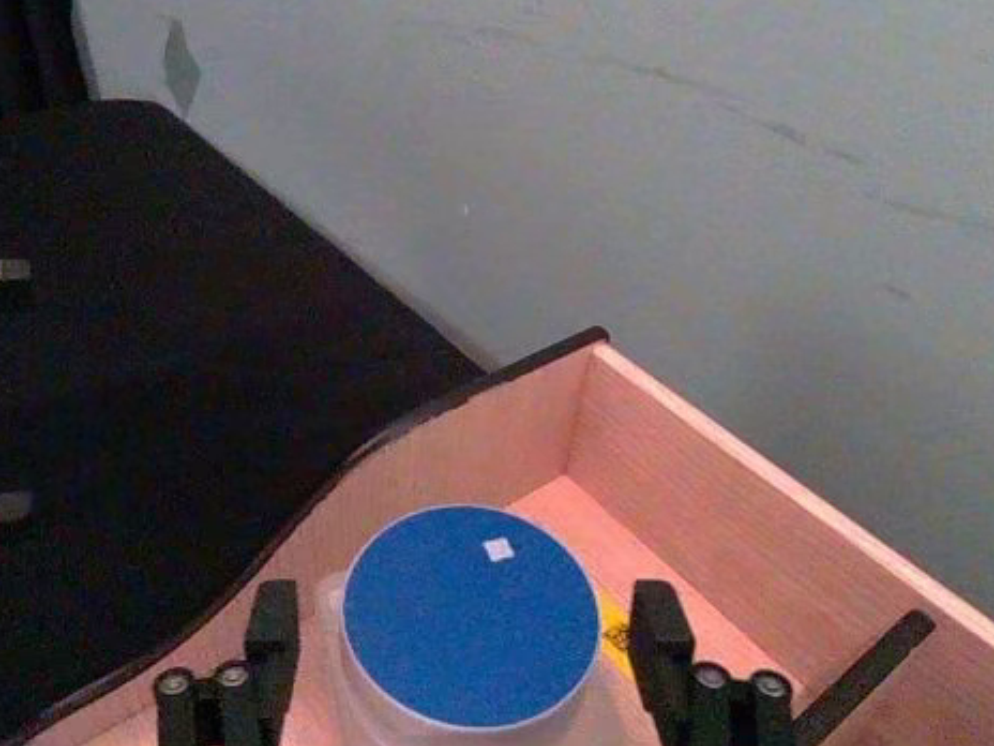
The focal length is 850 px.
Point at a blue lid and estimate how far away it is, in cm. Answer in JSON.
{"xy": [470, 609], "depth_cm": 17.0}
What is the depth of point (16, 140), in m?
0.64
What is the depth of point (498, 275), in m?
0.43
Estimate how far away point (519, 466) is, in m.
0.26
